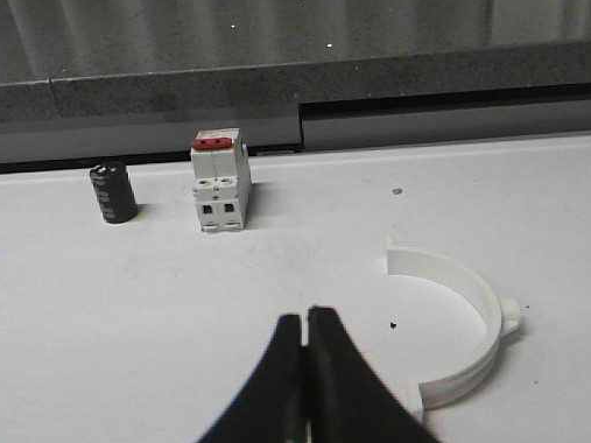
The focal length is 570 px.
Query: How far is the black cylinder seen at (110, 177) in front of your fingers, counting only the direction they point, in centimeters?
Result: 35.2 cm
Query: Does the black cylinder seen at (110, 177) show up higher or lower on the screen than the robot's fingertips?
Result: higher
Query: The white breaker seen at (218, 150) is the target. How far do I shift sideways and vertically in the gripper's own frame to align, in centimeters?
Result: 7.1 cm to the left, 5.2 cm down
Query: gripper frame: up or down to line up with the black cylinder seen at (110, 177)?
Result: down
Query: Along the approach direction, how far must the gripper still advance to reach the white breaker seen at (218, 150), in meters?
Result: 0.337 m
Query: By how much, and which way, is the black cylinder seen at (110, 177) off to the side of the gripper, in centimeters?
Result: 16.4 cm to the left
